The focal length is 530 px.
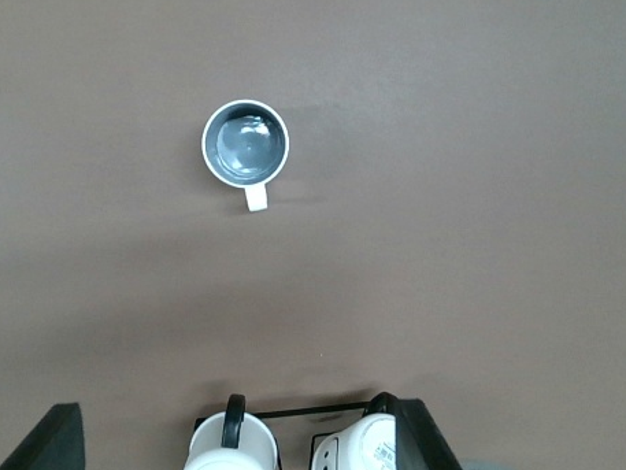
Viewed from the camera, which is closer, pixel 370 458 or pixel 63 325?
pixel 370 458

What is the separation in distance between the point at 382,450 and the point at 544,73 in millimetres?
432

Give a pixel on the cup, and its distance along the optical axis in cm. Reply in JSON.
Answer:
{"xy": [247, 144], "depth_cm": 55.9}

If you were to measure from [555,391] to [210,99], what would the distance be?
1.724 feet

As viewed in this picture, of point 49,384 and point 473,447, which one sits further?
point 473,447

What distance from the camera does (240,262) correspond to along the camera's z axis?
0.599 m

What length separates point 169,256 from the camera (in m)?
0.591

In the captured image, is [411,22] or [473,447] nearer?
[411,22]

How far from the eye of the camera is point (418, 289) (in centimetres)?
61.9

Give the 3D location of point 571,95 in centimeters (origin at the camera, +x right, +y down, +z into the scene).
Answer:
(28.3, -15.4, 59.5)

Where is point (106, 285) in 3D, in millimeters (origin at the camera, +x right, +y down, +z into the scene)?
(-236, 58, 591)

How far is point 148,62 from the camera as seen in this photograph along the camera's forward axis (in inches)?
21.87

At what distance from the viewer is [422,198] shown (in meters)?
0.602

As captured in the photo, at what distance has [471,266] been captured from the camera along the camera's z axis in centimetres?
61.9

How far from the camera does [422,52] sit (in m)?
0.576

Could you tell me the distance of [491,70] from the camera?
584 mm

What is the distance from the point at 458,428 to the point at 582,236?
0.267 metres

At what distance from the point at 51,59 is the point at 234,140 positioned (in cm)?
21.9
